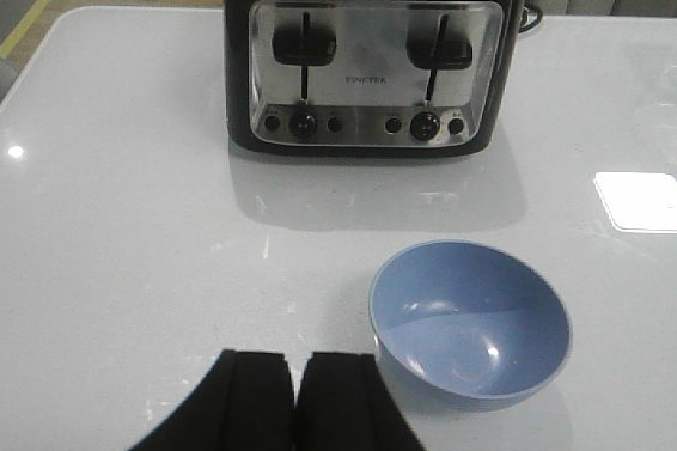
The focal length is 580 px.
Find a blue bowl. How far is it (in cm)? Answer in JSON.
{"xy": [469, 323], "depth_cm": 45.2}
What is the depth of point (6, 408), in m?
0.407
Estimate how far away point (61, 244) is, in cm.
51.3
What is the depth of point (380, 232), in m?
0.527
